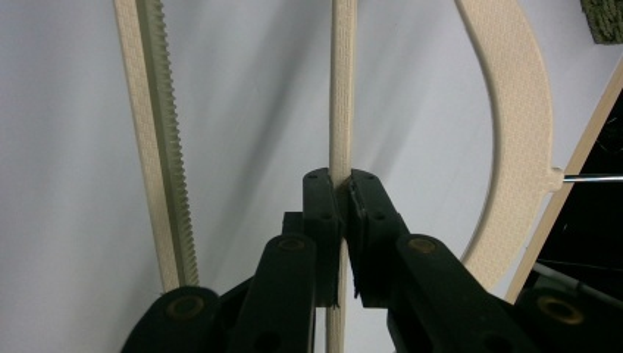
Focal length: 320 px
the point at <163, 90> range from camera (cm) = 7.9
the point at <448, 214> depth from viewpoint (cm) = 26.9
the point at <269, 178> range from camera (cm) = 17.9
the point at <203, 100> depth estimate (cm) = 15.2
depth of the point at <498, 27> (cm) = 7.3
